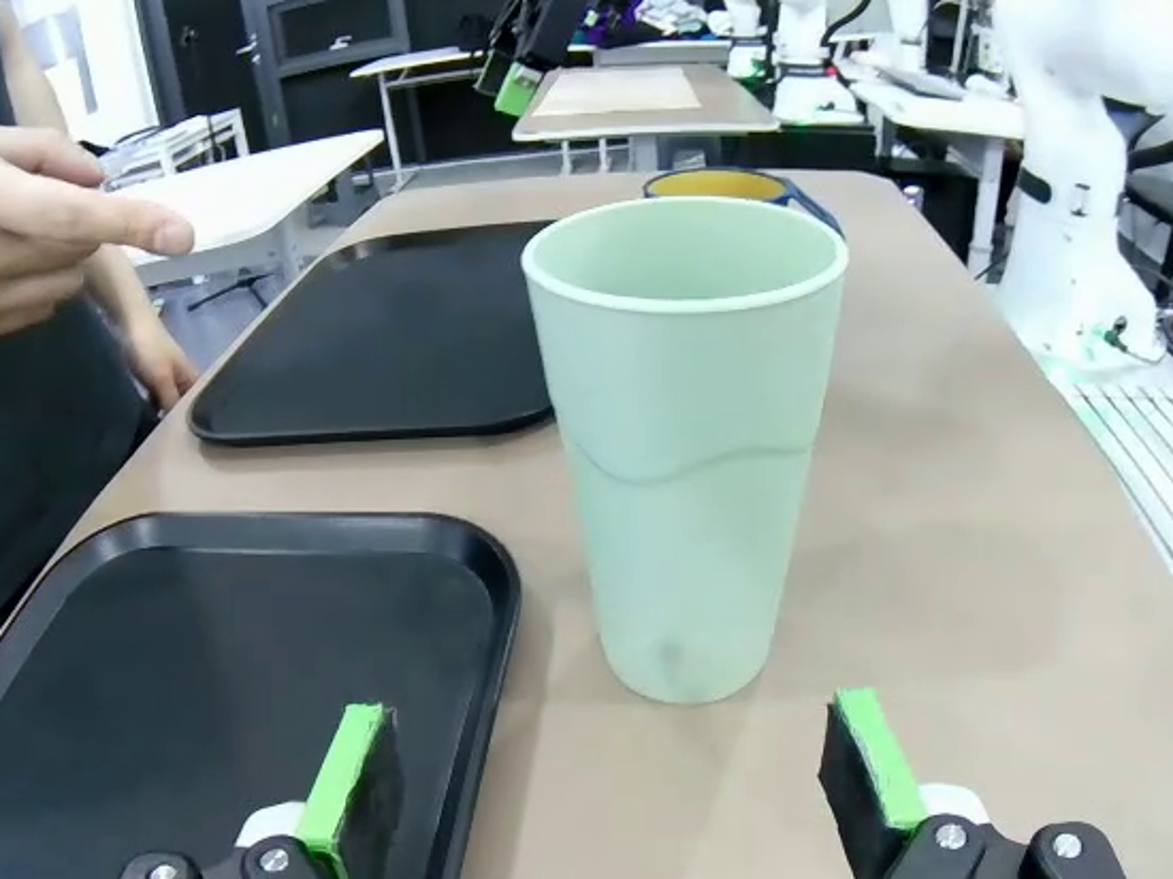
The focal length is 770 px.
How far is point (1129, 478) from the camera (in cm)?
57.2
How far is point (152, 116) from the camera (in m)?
3.807
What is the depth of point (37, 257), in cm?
22.8
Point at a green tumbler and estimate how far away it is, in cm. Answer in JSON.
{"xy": [685, 310], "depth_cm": 16.6}
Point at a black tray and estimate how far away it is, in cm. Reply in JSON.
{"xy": [197, 649], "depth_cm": 29.8}
